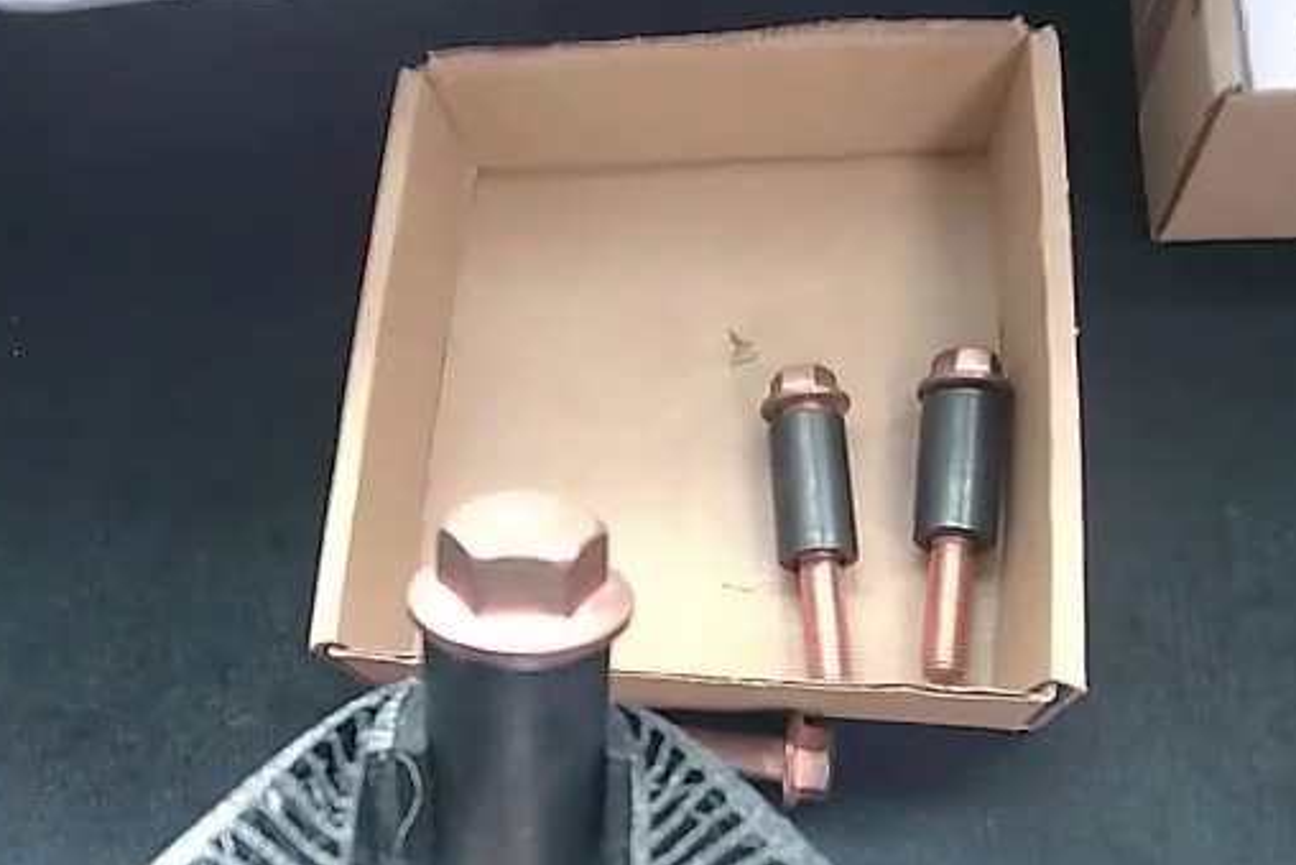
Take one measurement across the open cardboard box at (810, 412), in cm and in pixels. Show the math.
True span ≈ 15.7 cm
Edges: (343, 412), (1080, 412)
Span in pixels = 1080 - 343 = 737 px
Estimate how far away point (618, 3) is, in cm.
33.1
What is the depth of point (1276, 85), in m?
0.231
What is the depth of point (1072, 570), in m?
0.228
